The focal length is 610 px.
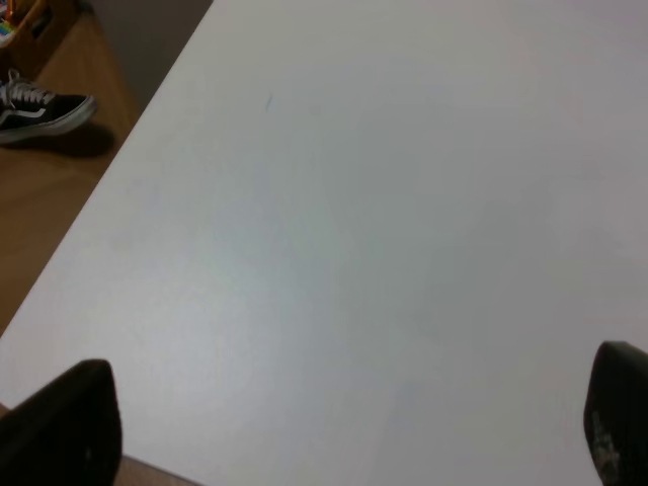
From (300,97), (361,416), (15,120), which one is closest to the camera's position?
(361,416)

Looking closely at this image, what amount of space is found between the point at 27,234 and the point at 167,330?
1.070m

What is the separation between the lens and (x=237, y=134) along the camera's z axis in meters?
0.433

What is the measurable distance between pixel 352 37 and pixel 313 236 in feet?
0.585

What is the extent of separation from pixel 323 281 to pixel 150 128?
16.9 cm

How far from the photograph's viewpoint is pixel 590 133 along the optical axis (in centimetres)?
43.9

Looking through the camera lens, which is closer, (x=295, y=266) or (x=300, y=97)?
(x=295, y=266)

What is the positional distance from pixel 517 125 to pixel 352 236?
15.1 cm

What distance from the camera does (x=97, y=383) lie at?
103mm

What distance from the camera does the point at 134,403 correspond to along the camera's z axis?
13.45 inches

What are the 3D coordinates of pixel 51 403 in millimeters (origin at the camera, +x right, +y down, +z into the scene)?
(-41, 24, 93)

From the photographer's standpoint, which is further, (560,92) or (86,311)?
(560,92)

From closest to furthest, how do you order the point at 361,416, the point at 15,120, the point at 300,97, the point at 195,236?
the point at 361,416
the point at 195,236
the point at 300,97
the point at 15,120

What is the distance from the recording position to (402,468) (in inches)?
12.90

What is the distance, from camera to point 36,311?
0.367 meters

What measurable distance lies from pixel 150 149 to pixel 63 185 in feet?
3.391

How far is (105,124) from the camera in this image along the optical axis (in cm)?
144.1

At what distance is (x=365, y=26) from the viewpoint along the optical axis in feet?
1.590

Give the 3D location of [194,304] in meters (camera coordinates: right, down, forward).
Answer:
(-0.077, 0.038, 0.370)

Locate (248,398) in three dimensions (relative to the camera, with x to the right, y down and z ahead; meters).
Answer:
(-0.041, 0.088, 0.344)

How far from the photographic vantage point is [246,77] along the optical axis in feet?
1.502

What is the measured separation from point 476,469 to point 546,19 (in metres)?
0.351

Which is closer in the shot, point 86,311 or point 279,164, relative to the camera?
point 86,311
